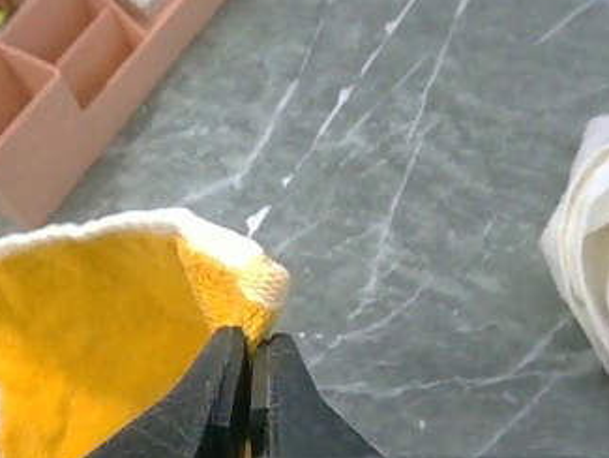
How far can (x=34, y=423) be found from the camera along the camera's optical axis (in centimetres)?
29.7

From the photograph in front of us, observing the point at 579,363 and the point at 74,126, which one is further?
the point at 74,126

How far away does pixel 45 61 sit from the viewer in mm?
593

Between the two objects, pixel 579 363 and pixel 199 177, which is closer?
pixel 579 363

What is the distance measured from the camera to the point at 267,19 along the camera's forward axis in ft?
2.141

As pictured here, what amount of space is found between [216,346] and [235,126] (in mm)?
485

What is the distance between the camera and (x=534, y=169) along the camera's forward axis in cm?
55.6

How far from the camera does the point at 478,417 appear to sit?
0.479m

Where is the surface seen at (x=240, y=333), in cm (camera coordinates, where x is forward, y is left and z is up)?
(13.8, 1.1, -1.8)

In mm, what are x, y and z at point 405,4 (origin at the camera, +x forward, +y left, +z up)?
(644, -79, 175)

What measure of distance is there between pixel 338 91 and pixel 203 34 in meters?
0.126

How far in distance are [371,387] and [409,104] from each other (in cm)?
21.5

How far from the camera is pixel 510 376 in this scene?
1.604 feet

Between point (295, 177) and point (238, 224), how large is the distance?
0.173 ft

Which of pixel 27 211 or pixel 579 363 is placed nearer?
pixel 579 363

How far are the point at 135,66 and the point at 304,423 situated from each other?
53.8 centimetres

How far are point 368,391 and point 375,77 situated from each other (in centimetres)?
24.2

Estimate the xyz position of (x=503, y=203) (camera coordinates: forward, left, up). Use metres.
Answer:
(0.547, -0.132, 0.017)

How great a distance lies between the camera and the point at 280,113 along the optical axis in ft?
1.986

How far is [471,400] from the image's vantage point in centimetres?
48.4

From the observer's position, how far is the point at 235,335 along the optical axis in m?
0.136
